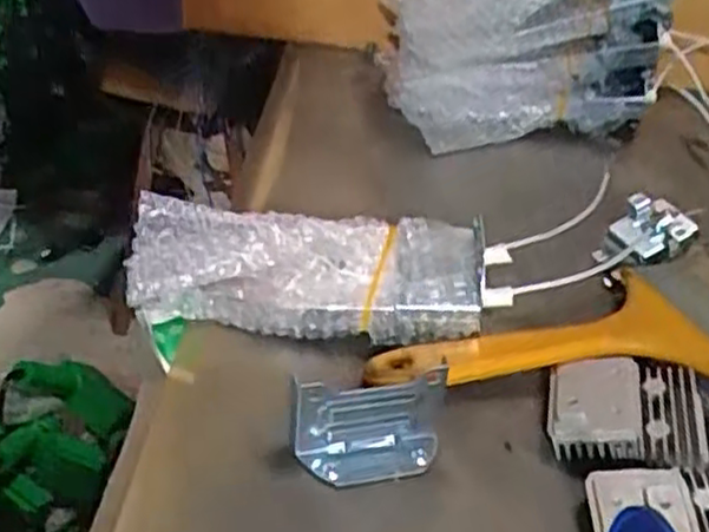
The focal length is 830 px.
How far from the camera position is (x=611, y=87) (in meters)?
0.535

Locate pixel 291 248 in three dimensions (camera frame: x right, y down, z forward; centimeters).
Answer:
(-2.7, -0.8, 36.1)

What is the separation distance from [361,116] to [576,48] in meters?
0.155

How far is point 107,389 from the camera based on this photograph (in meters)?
0.987

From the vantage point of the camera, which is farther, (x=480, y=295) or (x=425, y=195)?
(x=425, y=195)

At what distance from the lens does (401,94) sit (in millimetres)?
540

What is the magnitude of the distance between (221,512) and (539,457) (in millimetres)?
126

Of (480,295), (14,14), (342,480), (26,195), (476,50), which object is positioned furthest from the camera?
(26,195)

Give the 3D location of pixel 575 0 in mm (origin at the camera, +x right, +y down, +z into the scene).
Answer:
(133, -161, 515)

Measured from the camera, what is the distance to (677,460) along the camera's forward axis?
31.5cm

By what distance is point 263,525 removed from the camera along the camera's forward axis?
0.952 ft

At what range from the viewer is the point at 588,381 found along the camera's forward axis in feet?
1.121

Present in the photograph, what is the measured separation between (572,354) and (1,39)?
1263mm

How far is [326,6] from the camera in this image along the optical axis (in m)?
0.626

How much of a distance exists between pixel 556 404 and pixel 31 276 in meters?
1.299

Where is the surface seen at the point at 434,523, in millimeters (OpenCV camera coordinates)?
(28, 91, 296)

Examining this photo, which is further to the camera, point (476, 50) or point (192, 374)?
point (476, 50)

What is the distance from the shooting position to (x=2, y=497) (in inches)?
34.03

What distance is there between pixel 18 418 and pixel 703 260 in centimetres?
80.7

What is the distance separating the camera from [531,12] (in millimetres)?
504

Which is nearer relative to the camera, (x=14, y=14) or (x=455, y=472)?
(x=455, y=472)

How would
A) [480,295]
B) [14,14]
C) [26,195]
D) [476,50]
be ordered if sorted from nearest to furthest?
[480,295], [476,50], [14,14], [26,195]

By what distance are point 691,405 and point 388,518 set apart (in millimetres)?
130
